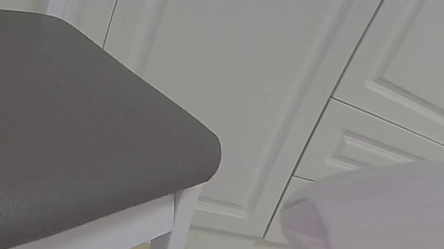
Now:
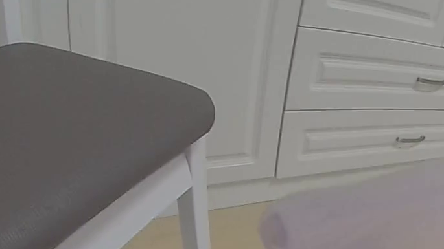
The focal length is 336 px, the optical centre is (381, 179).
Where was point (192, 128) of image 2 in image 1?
[193, 171]
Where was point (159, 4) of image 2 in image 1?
[204, 34]
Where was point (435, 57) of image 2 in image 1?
out of view
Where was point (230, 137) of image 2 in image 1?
[231, 187]
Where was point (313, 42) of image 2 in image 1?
[341, 117]
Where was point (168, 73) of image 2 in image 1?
[190, 103]
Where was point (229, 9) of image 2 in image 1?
[270, 61]
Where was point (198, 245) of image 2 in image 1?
out of view
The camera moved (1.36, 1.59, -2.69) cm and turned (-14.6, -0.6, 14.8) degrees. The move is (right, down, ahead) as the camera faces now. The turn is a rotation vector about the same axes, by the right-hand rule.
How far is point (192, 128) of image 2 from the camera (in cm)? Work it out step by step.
In image 1: (193, 171)
Lens distortion: too large to triangulate
Depth ≈ 25.5 cm
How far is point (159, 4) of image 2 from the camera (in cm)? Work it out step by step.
In image 1: (204, 34)
Lens distortion: too large to triangulate
Depth ≈ 43.8 cm
